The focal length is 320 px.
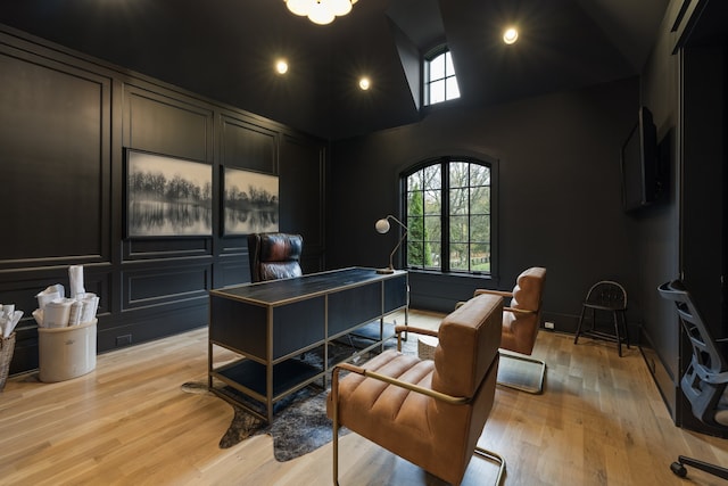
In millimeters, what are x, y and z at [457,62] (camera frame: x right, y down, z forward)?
(1225, -2362, 4160)

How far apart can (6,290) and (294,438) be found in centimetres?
274

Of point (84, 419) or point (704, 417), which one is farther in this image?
point (84, 419)

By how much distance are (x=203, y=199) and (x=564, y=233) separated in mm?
4434

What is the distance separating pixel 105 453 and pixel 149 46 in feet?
11.9

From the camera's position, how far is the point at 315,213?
5.70 meters

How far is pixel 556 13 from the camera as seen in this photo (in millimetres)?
3314

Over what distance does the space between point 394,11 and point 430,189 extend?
238 centimetres

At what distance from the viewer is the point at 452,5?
3.67 meters

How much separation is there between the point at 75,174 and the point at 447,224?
14.3 feet

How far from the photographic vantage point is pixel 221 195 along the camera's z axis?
417 cm

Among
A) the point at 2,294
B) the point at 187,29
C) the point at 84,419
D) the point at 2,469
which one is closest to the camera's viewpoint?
the point at 2,469

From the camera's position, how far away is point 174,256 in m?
3.72

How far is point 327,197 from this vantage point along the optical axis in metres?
5.87

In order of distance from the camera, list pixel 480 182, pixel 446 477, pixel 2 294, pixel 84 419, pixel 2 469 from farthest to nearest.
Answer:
pixel 480 182 → pixel 2 294 → pixel 84 419 → pixel 2 469 → pixel 446 477

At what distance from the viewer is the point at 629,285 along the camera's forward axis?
11.5 ft

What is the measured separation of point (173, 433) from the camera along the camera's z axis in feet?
6.35

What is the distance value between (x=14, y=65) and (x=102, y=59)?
2.18ft

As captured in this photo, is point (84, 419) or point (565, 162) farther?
point (565, 162)

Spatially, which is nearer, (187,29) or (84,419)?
(84,419)

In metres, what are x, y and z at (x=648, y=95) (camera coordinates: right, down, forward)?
(2.73, -1.42, 3.05)

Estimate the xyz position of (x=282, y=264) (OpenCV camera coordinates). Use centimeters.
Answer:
(-83, 22, 325)

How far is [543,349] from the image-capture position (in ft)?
10.8
